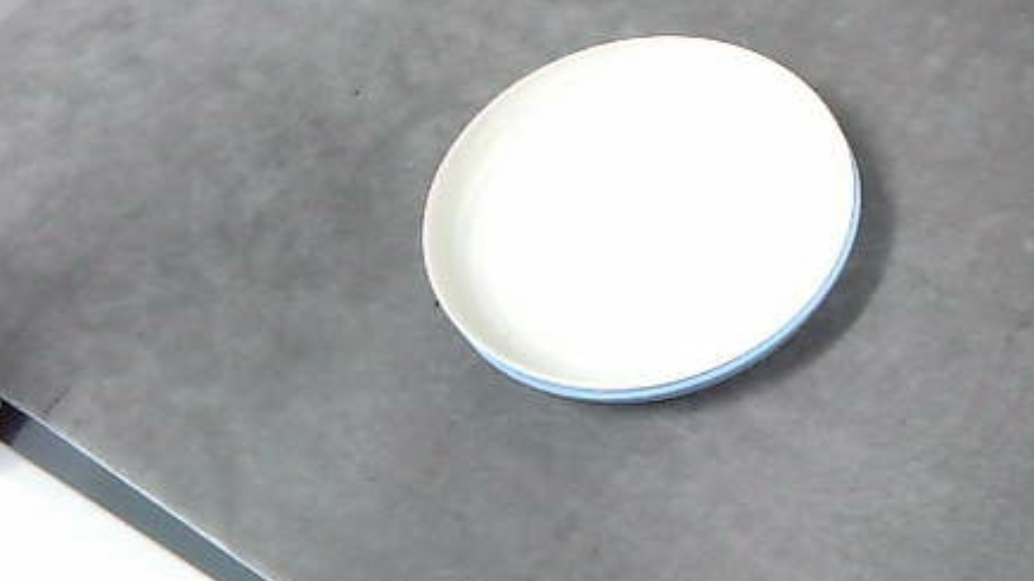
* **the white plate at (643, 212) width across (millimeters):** 198
